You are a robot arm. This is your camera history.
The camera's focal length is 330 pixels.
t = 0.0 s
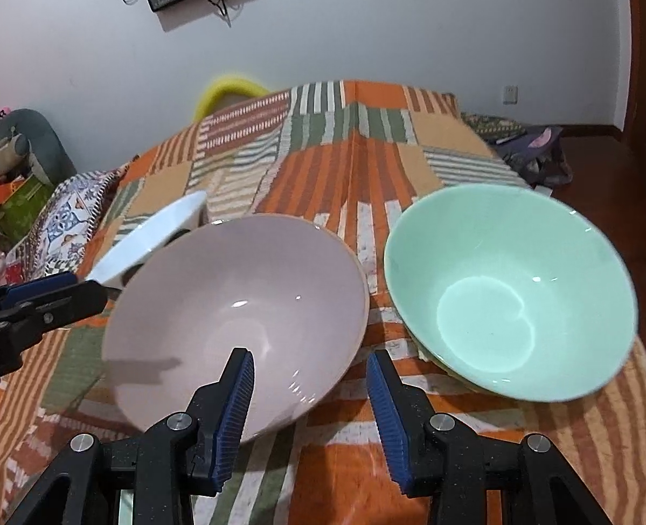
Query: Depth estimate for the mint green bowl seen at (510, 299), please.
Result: It's 18.5cm away.
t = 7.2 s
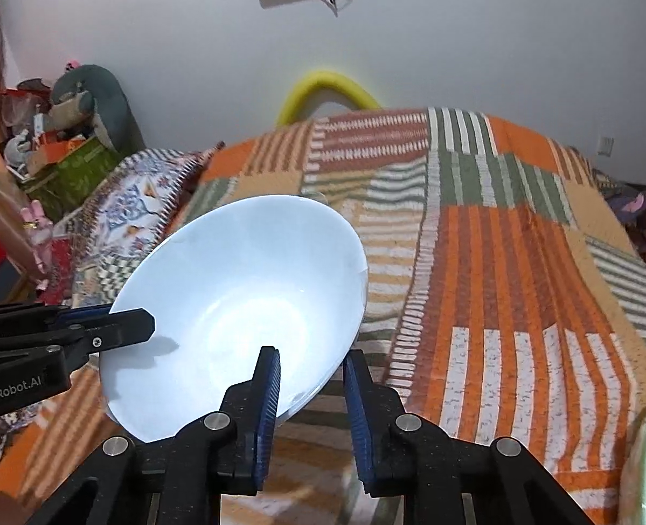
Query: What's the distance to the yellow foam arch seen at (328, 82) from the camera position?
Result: Somewhere near 112.0cm.
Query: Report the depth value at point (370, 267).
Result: Point (370, 267) sits about 31.3cm away.
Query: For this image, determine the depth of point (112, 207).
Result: 57.5cm.
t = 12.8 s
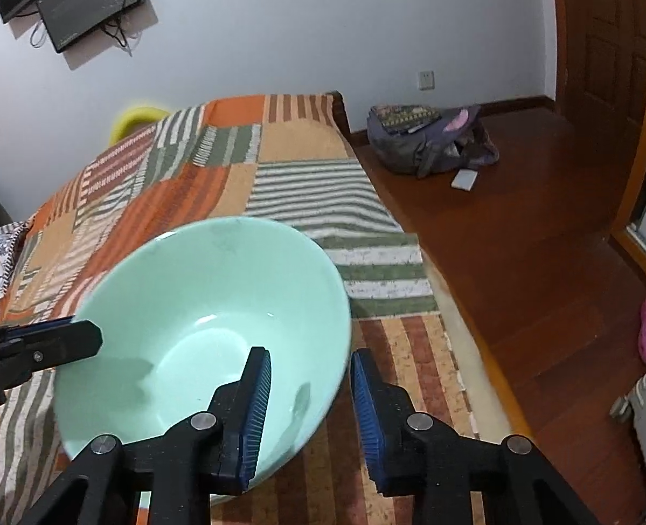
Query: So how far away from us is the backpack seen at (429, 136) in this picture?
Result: It's 111.2cm away.
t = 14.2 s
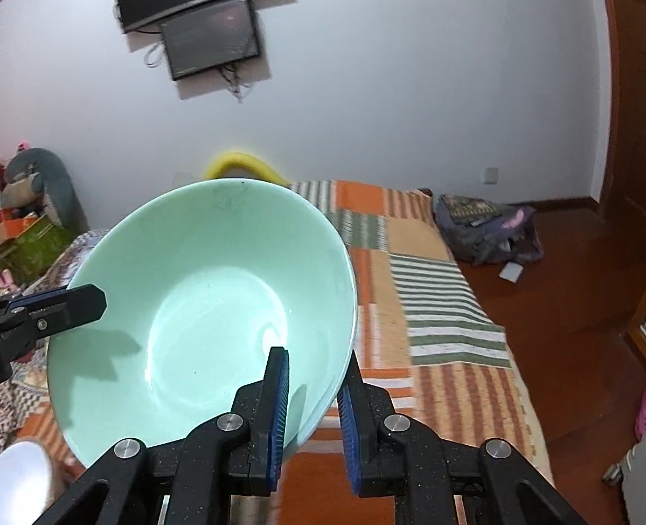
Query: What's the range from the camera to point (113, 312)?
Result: I'd estimate 15.1cm.
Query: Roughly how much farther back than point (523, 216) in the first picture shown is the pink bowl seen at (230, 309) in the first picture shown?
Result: Roughly 4.0cm farther from the camera.
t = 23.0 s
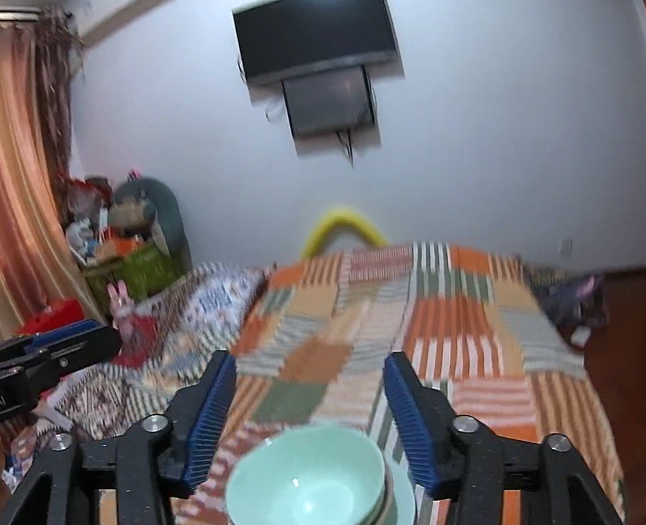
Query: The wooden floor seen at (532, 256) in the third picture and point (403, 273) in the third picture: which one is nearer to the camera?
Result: Point (403, 273) in the third picture is nearer the lens.
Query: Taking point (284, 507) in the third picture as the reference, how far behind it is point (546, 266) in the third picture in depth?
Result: 72.8cm.
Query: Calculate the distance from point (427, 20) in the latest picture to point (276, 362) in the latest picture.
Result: approx 158.0cm
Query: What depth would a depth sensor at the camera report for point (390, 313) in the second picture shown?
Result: Somewhere near 25.5cm.
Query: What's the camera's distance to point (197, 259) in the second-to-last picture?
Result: Depth: 17.5cm.
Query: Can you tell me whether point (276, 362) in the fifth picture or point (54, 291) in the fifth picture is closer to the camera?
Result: Point (276, 362) in the fifth picture is nearer the lens.
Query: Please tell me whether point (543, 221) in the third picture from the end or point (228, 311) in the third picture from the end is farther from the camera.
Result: Point (543, 221) in the third picture from the end is more distant.
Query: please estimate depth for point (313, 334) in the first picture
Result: Its depth is about 18.8cm.
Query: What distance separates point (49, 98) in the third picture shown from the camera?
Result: It's 91.5cm away.
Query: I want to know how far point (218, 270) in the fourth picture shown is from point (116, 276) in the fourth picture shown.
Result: About 5.8cm apart.
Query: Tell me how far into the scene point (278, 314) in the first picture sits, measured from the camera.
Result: Its depth is about 21.8cm.
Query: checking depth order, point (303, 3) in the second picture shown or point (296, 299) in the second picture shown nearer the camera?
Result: Point (296, 299) in the second picture shown, I think.
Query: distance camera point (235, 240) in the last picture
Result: 181.4cm.
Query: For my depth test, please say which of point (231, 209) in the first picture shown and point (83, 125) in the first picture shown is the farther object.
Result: That's point (83, 125) in the first picture shown.
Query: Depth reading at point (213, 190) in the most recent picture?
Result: The depth is 172.4cm.
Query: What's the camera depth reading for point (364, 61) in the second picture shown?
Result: 106.5cm, roughly.
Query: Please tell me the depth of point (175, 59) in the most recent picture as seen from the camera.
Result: It's about 146.9cm away.
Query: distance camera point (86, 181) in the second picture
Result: Somewhere near 113.5cm.
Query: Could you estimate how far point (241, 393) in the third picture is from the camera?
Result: Roughly 8.8cm.
